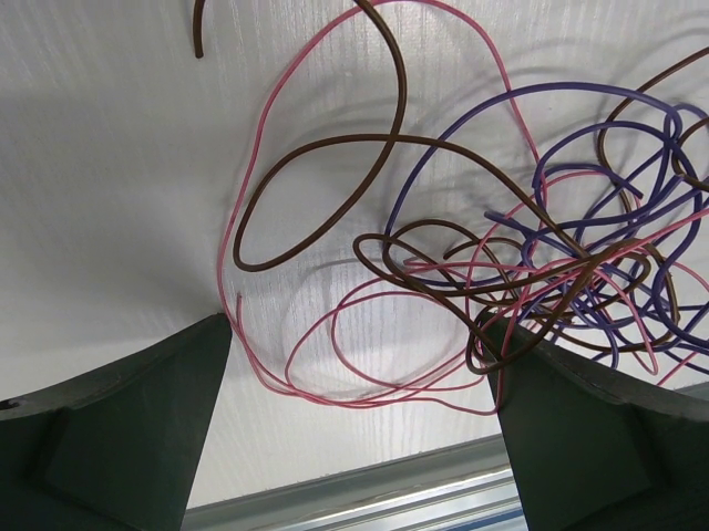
### What's the depth of point x=394, y=393 in this frame? A rough figure will do. Use a full sentence.
The distance between the camera and point x=394, y=393 comes out to 195 mm.

### How far apart, point to point, are point x=384, y=82 and point x=485, y=99? A rough figure will do. Use a full sentence.
The 3D distance between point x=384, y=82 and point x=485, y=99 comes to 31 mm.

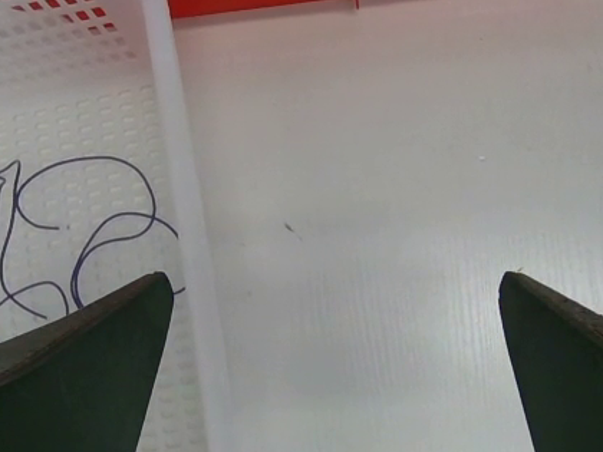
### What's the depth of point x=328, y=200 in this frame? A rough figure will do. Use a full sentence.
The distance between the camera and point x=328, y=200 comes out to 374 mm.

### How far apart, point to point, are point x=43, y=96 and point x=2, y=413? A rough figure will do. Use a full sentence.
The 3D distance between point x=43, y=96 and point x=2, y=413 comes to 376 mm.

